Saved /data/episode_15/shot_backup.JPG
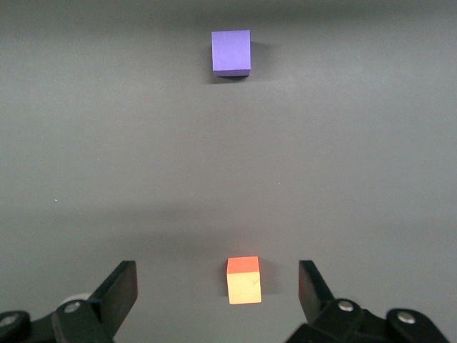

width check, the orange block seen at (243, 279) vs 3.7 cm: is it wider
yes
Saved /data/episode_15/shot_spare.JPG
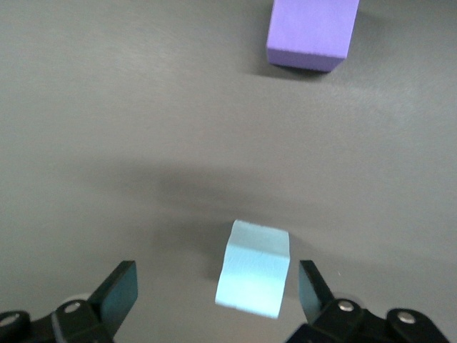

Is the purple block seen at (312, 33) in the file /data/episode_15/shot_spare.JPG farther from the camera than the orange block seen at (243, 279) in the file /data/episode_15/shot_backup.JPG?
no
